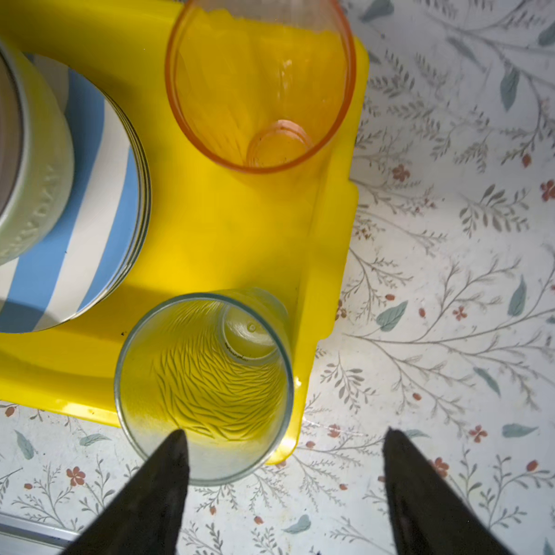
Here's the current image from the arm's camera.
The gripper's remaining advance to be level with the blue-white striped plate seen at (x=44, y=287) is 15.4cm.
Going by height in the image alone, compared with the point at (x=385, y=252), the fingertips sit lower.
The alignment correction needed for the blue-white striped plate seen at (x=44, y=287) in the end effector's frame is 19.0cm left and 3.4cm down.
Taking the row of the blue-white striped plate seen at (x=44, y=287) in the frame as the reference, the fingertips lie below it.
